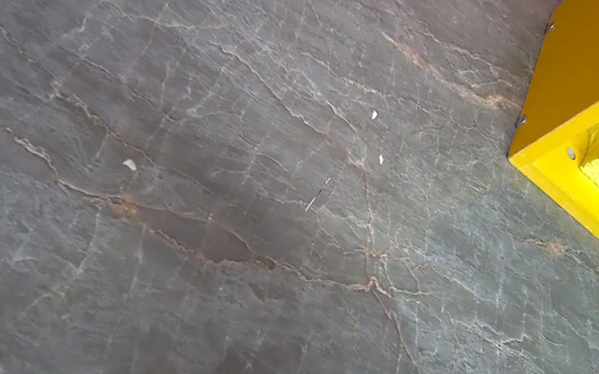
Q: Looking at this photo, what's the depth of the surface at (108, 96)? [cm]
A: Roughly 21.0 cm.
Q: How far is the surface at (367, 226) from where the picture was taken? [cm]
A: Roughly 23.2 cm.
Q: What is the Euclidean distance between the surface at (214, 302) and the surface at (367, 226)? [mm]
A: Roughly 92 mm.
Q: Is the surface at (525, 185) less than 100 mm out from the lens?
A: No.
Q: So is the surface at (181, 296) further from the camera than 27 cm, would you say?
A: No.
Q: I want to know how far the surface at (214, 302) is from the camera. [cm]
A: Roughly 18.8 cm.
